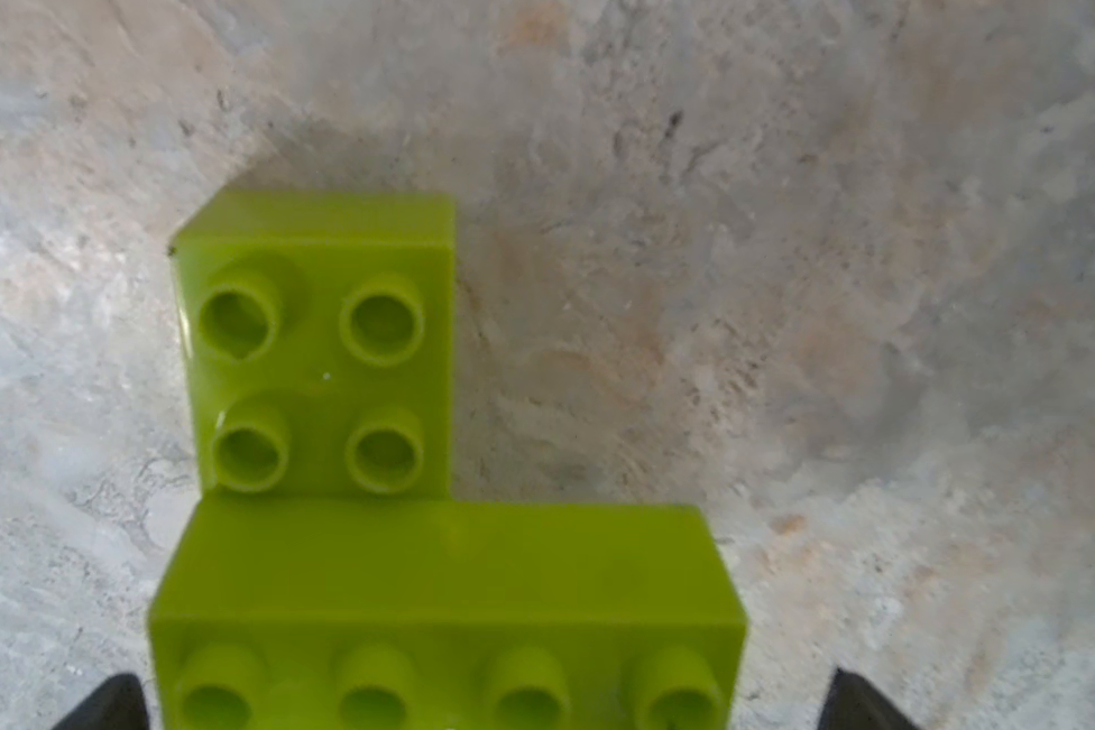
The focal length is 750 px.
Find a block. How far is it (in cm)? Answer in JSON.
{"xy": [314, 280], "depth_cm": 8.4}
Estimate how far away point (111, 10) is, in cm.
9.5
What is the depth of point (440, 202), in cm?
9.9
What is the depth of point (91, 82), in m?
0.098
